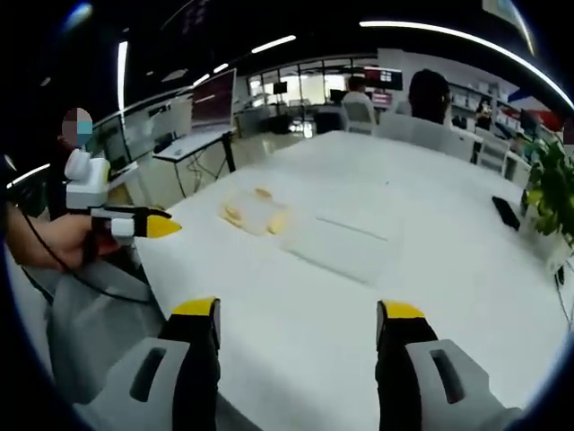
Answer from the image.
1. Estimate the extra distance from the camera to point (422, 129) compared with point (219, 194). In millimeters, please.
271
2. Looking at this photo, what's the depth of point (442, 318)? In millimeters, please.
179
3. Looking at this photo, what's the depth of point (376, 312)? In millimeters, please.
215
4. Quick one: depth of point (248, 148)? In millimeters, please.
3691
5. how far away is point (307, 298) from the camera in this shot
In millimeters, please.
247
6. Let me know the depth of point (421, 298). In millimeters, please.
215
